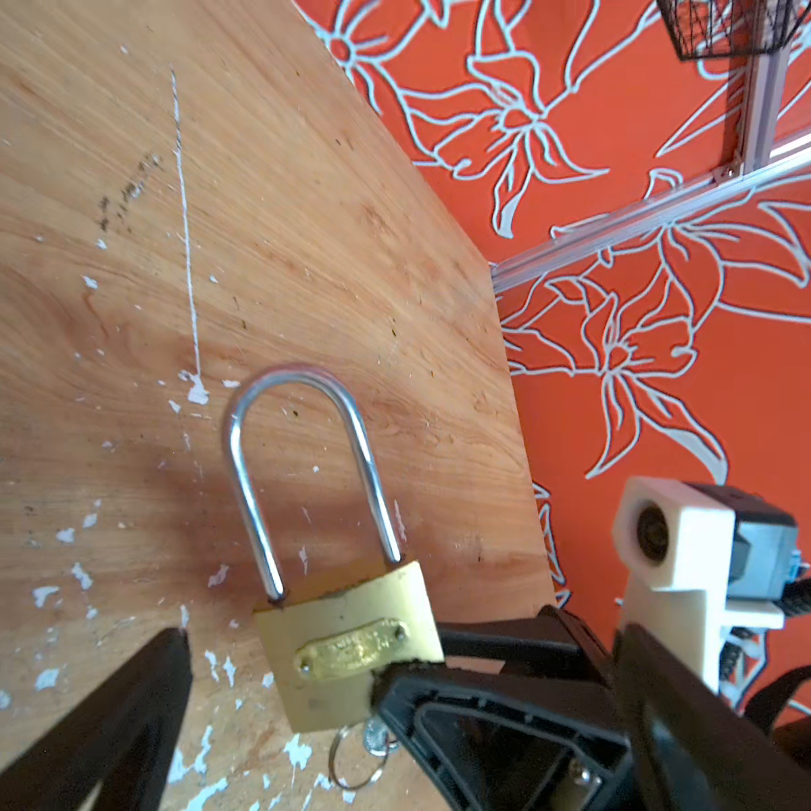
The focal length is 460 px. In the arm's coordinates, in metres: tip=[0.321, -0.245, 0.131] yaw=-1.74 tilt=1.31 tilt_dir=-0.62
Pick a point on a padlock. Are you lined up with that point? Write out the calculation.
Padlock: at (350, 623)
Spot straight below the gripper: (83, 678)
Error right in the picture: about 0.040 m
Error up in the picture: about 0.013 m
Picture right, in the arm's axes = (cos(yaw), sin(yaw)) = (cos(-1.74), sin(-1.74)) = (-0.168, -0.986)
Picture up, in the arm's axes = (-sin(yaw), cos(yaw)) = (0.986, -0.168)
Move = error right * picture right + error up * picture up = 0.040 * (-0.168, -0.986) + 0.013 * (0.986, -0.168) = (0.006, -0.042) m
Target = tip + move = (0.321, -0.245) + (0.006, -0.042) = (0.327, -0.287) m
Distance to move = sqrt(0.006^2 + (-0.042)^2) = 0.042 m
Lined up (within 0.02 m)? 0.042 >= 0.02, so no
